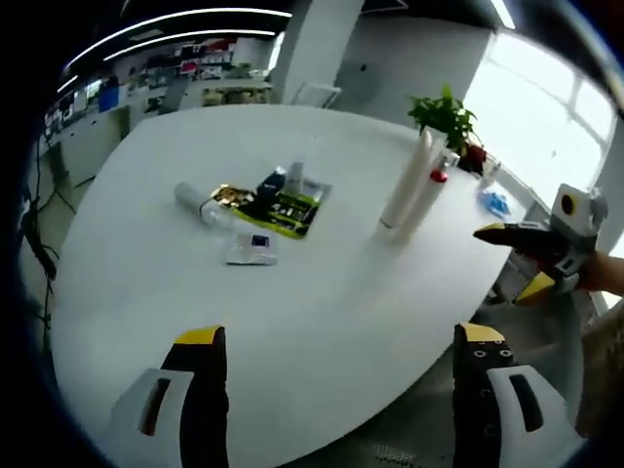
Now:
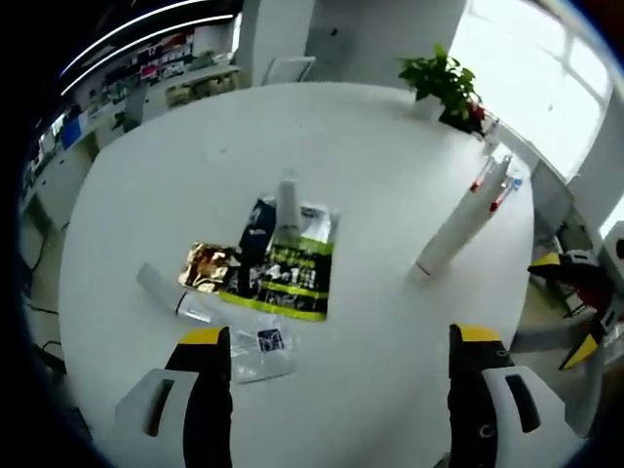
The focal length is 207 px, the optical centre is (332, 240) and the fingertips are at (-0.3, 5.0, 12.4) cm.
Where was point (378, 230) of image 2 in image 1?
[358, 203]
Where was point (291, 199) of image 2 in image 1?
[298, 171]
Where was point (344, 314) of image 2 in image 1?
[319, 240]
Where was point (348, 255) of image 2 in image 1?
[332, 211]
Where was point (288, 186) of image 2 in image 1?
[298, 164]
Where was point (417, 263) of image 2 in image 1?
[380, 219]
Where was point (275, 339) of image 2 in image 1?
[264, 242]
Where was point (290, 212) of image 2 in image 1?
[297, 175]
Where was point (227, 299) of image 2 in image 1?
[238, 215]
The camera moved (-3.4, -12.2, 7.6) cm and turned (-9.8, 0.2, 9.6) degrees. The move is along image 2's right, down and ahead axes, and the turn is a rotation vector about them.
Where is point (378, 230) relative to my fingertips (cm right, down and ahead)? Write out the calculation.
In image 1: (358, 203)
Lens distortion: small
With the camera's turn undone = (358, 203) rotated by (9.8, -0.2, -9.6) degrees = (349, 161)
Parallax in y = 161 - 230 = -69 px
Pixels from centre = 161 - 240 = -79 px
Depth = (focal length × move down - pixels from centre × move ahead) / parallax = (207 × (-12.2) - (-79) × 7.6) / (-69) = (-2525.4 - (-600.4)) / (-69) = -1925 / (-69) = 27.9 cm
Right of the camera ≈ 6.4 cm
Down from the camera ≈ -1.4 cm
From the fingertips = (right, down, depth) - fingertips = (6.4, -1.4, 27.9) - (-0.3, 5.0, 12.4) = (6.7, -6.4, 15.5) cm
Would the fingertips close on that exact spot? no
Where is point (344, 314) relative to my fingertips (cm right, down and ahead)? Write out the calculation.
In image 1: (319, 240)
Lens distortion: small
With the camera's turn undone = (319, 240) rotated by (9.8, -0.2, -9.6) degrees = (315, 207)
Parallax in y = 207 - 314 = -107 px
Pixels from centre = 207 - 240 = -33 px
Depth = (focal length × move down - pixels from centre × move ahead) / parallax = (207 × (-12.2) - (-33) × 7.6) / (-107) = (-2525.4 - (-250.8)) / (-107) = -2274.6 / (-107) = 21.3 cm
Right of the camera ≈ 1.3 cm
Down from the camera ≈ 7.9 cm
From the fingertips = (right, down, depth) - fingertips = (1.3, 7.9, 21.3) - (-0.3, 5.0, 12.4) = (1.6, 2.9, 8.9) cm
Would the fingertips close on that exact spot? no
